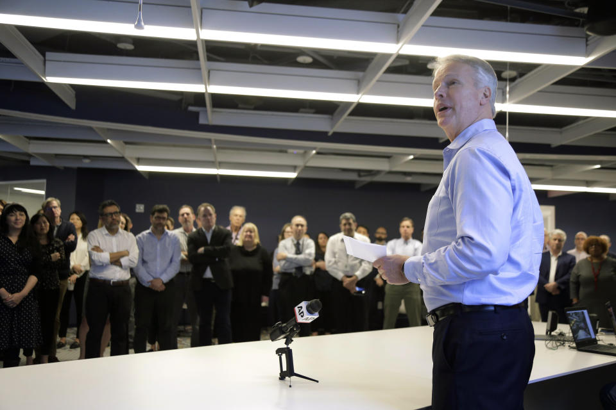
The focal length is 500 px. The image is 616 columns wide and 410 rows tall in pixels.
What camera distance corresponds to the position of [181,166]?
26.2 ft

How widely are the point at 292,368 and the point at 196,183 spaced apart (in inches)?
312

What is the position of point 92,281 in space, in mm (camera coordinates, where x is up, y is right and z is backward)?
(-642, -1804, -4176)

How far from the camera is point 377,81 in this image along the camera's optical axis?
462 centimetres

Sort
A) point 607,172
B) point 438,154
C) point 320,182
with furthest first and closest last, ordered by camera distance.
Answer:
point 320,182, point 607,172, point 438,154

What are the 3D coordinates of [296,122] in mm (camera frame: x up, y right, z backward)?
(980, -141, -5922)

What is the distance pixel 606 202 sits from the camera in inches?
421

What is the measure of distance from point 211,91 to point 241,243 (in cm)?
163

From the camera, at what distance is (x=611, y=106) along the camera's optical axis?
4816 millimetres

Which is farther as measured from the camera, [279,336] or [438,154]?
[438,154]

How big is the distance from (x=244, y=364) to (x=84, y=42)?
12.4 ft

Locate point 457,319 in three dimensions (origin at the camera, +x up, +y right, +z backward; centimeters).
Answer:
(-30, 40, -132)

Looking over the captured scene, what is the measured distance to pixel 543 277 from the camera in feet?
20.1

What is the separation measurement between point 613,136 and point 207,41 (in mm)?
5213

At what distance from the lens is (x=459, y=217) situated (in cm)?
127

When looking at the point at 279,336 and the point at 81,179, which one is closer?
the point at 279,336

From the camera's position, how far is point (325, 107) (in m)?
5.85

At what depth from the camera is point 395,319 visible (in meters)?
5.75

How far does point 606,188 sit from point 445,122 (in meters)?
9.19

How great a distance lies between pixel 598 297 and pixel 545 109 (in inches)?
80.9

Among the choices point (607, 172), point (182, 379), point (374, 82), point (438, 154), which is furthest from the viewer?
point (607, 172)

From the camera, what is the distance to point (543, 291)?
611 cm
